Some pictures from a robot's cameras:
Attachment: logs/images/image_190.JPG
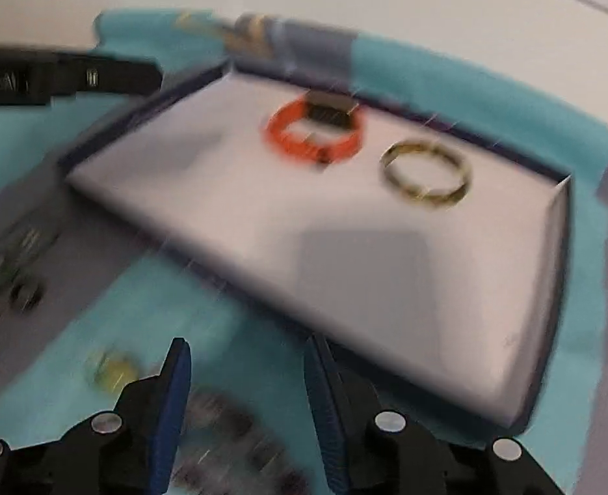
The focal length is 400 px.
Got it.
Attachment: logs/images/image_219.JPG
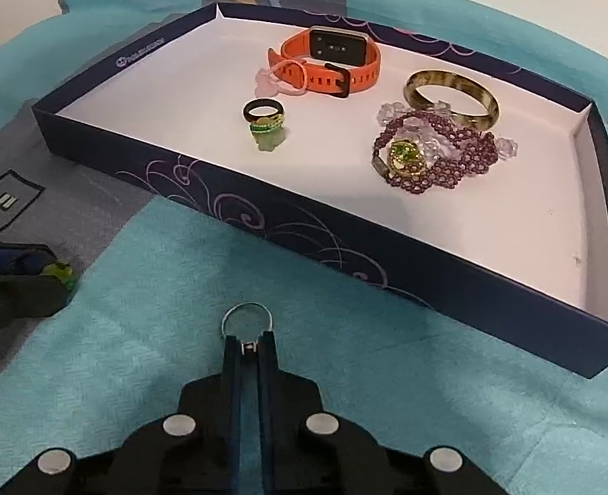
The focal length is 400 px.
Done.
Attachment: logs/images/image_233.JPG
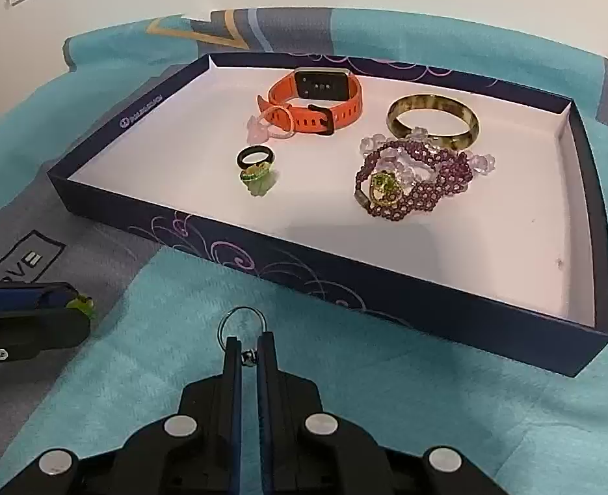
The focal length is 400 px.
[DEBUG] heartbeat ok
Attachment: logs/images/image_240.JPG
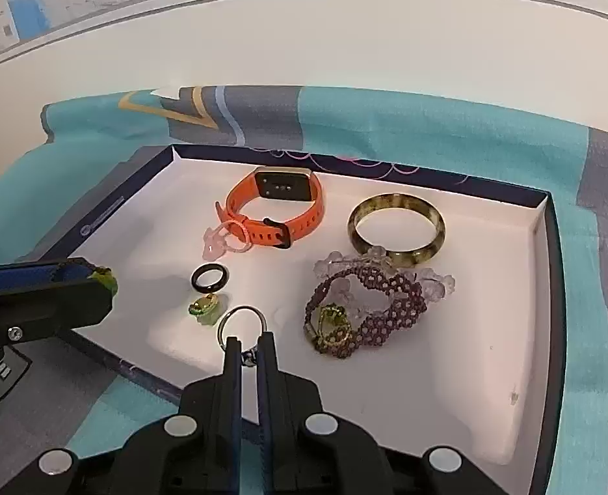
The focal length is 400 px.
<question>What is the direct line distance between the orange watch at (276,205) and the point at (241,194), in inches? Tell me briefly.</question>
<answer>I get 1.1 in.</answer>
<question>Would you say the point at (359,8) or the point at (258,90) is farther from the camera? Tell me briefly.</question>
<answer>The point at (258,90) is further away.</answer>
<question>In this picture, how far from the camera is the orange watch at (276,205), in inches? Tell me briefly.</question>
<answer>About 11.2 in from the camera.</answer>
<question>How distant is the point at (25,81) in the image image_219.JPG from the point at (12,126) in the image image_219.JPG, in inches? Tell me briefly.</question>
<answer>My estimate is 3.4 in.</answer>
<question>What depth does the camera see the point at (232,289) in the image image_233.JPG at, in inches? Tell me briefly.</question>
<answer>I'd say 6.9 in.</answer>
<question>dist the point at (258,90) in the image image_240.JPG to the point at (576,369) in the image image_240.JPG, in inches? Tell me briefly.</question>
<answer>About 13.4 in, straight-line.</answer>
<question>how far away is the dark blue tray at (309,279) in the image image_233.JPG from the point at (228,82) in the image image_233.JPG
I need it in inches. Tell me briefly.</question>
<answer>Close to 9.2 in.</answer>
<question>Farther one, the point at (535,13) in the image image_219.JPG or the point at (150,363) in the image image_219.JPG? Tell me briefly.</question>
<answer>The point at (535,13) in the image image_219.JPG is further away.</answer>
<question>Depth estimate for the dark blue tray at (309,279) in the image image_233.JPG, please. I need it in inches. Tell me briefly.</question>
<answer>6.2 in from the camera.</answer>
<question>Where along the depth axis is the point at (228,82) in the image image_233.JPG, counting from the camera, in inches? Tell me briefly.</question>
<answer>Depth: 12.6 in.</answer>
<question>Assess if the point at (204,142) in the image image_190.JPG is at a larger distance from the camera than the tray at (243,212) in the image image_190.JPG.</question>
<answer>Yep</answer>
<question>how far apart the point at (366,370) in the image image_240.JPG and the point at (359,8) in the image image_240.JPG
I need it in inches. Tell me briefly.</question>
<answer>Roughly 10.7 in.</answer>
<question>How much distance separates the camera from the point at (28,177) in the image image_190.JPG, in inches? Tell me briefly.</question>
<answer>10.4 in, roughly.</answer>
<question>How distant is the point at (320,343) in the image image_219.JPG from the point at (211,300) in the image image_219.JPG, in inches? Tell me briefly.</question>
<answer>They're about 1.7 in apart.</answer>
